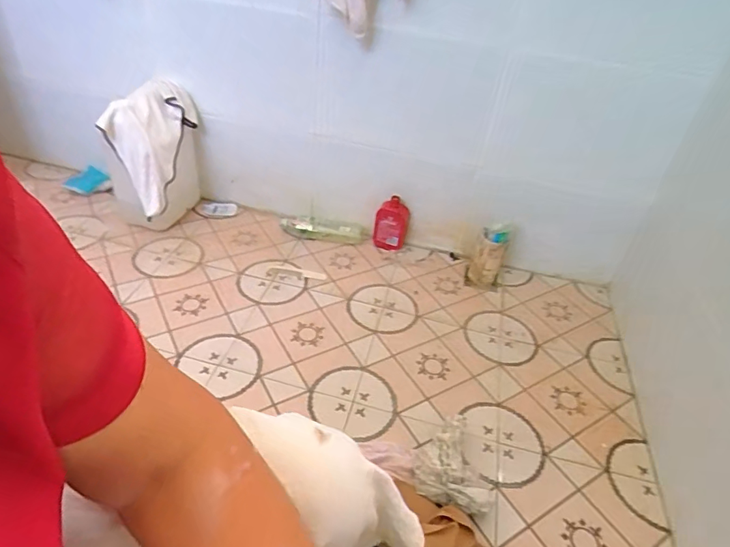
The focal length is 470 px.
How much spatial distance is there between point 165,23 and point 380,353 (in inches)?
41.13

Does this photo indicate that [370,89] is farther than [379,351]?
Yes

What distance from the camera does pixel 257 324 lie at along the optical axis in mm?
1090

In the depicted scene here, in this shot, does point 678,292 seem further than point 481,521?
Yes

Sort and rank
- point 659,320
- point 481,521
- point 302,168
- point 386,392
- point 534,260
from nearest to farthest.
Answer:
1. point 481,521
2. point 386,392
3. point 659,320
4. point 534,260
5. point 302,168

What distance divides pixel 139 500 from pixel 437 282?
40.66 inches

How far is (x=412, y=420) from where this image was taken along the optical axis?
0.926m

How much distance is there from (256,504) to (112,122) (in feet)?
3.514

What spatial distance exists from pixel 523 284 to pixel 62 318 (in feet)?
4.003

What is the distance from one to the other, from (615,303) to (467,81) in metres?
0.698

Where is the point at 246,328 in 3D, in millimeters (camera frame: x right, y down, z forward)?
(-273, 126, 1076)

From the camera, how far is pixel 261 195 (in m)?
1.439

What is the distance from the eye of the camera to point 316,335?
3.541 feet

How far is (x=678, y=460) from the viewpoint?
2.881ft

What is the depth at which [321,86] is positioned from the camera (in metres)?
1.217

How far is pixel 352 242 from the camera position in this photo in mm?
1339

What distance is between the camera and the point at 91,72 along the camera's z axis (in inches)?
55.62

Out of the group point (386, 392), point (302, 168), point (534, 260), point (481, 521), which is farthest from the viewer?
point (302, 168)

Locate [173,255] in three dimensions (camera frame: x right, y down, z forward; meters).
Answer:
(-0.504, -0.047, 1.232)

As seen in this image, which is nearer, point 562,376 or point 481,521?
point 481,521

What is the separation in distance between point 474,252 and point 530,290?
18.3 centimetres

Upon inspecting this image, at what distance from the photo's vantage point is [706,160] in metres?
1.019

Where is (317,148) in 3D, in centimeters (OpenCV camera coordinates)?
(-13.6, -36.0, 135.5)
